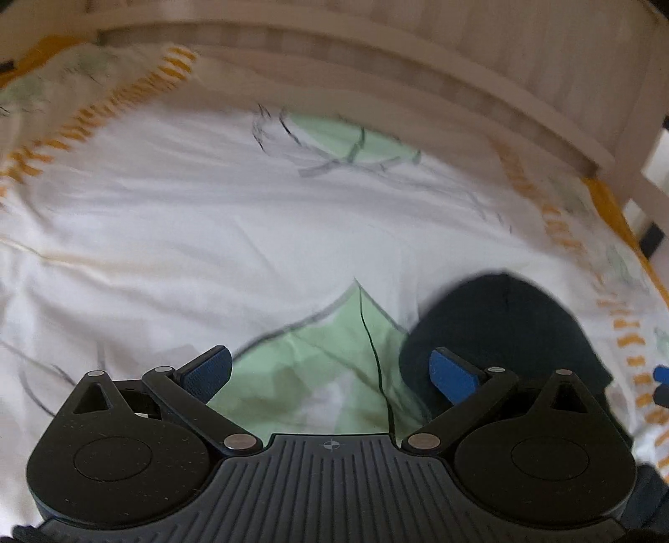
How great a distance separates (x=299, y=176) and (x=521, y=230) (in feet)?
1.028

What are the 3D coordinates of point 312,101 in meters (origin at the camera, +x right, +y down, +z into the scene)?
(-0.033, -0.331, 0.509)

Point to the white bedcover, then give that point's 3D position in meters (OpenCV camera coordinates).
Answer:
(209, 234), at (-0.086, -0.033, 0.210)

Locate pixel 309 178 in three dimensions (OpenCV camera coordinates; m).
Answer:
(-0.022, -0.107, 0.317)

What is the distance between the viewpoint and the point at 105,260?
17.8 cm

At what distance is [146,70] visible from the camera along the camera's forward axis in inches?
18.59

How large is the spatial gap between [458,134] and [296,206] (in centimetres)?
53.9

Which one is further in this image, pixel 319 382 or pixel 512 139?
pixel 512 139

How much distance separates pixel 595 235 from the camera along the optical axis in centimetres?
51.4

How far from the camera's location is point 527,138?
72.2cm

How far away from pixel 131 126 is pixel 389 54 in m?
0.613

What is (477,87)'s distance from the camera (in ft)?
2.061

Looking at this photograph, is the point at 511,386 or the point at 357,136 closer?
the point at 511,386

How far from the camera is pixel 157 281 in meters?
0.183

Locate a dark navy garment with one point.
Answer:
(502, 330)

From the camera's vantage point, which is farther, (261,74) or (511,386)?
(261,74)

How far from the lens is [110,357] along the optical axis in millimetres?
141

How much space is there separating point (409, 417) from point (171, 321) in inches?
6.08

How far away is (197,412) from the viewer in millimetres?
70
